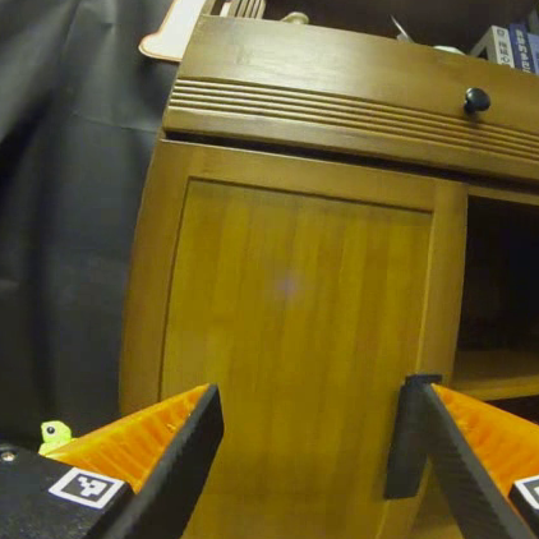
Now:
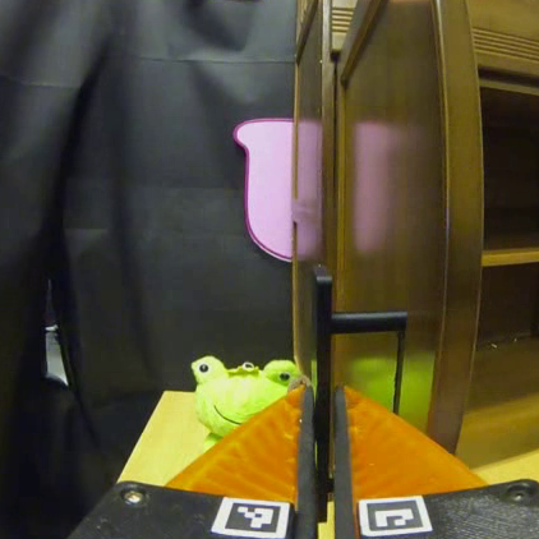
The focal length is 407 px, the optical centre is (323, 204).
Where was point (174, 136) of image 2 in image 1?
[99, 201]
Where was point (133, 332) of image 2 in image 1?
[34, 384]
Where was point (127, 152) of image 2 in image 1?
[52, 211]
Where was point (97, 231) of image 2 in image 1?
[8, 283]
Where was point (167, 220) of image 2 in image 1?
[80, 284]
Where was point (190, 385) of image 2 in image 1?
hidden
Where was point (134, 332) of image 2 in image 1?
[35, 384]
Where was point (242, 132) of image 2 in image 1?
hidden
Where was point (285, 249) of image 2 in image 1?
hidden
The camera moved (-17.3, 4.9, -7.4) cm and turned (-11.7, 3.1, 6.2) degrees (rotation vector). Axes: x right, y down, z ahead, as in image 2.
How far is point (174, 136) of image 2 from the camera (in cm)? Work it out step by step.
In image 1: (99, 201)
Lens distortion: too large to triangulate
Depth ≈ 69.8 cm
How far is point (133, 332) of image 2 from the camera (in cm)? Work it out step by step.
In image 1: (34, 384)
Lens distortion: too large to triangulate
Depth ≈ 64.8 cm
